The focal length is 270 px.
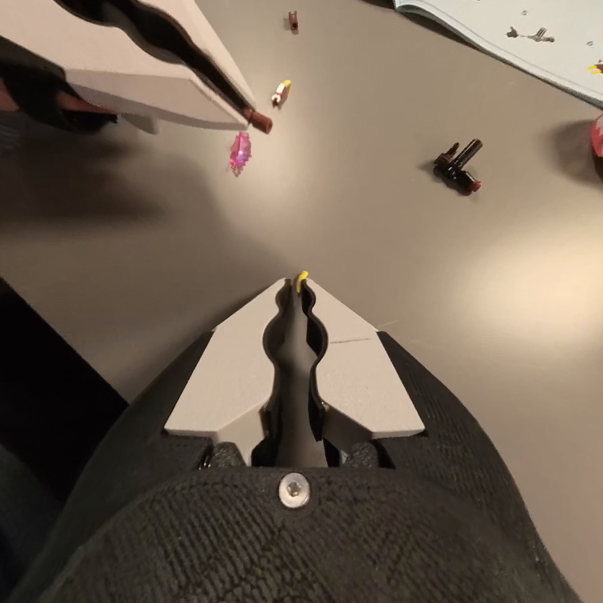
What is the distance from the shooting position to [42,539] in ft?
0.54

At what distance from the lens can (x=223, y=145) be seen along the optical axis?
0.18m

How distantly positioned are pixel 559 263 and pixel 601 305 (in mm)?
31

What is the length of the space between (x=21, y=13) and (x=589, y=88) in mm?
316

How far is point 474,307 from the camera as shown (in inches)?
6.02

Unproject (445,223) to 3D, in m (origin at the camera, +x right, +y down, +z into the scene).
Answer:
(0.088, -0.048, 0.167)

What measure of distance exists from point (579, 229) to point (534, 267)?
4.1 centimetres

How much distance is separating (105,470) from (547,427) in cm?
18.7

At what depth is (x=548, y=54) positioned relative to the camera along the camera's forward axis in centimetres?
20.1

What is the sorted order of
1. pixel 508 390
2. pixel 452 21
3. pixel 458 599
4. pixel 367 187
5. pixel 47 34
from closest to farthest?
pixel 458 599, pixel 47 34, pixel 508 390, pixel 367 187, pixel 452 21

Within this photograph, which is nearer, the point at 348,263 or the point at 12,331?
the point at 348,263

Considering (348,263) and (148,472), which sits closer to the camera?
(148,472)

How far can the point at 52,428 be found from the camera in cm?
21.2

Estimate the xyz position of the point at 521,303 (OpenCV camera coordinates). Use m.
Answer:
(0.125, 0.001, 0.154)

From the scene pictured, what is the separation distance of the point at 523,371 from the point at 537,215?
0.10m

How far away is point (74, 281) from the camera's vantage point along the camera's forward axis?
0.506 feet

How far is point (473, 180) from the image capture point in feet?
0.54

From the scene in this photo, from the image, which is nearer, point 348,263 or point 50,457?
point 348,263

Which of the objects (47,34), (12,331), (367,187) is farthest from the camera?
(12,331)

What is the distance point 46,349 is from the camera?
227 millimetres

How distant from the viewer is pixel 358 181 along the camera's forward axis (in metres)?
0.17

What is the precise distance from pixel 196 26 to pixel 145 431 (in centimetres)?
14.0

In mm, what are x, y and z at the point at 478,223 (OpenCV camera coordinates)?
(109, -48, 167)
